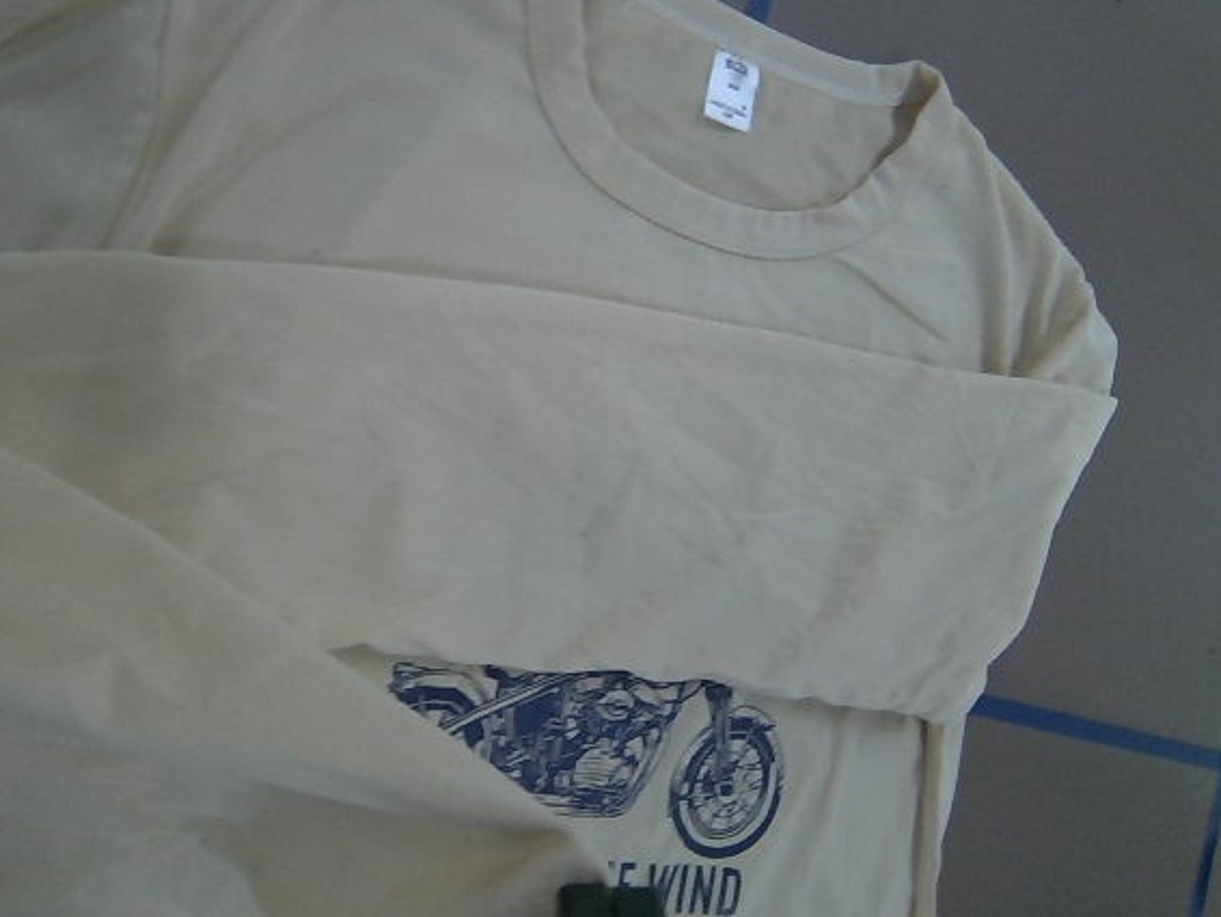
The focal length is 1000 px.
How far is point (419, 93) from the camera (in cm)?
31.2
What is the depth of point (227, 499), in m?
0.280
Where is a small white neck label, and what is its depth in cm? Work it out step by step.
Pixel: (728, 106)
Endpoints: (726, 123), (738, 58)
Size in pixels = √((738 - 726)² + (123 - 58)²) = 66 px
Physical size ≈ 2.5 cm
Depth = focal length × physical size / size in pixels = 1000 × 2.5 / 66 = 37.9 cm
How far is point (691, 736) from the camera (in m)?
0.362
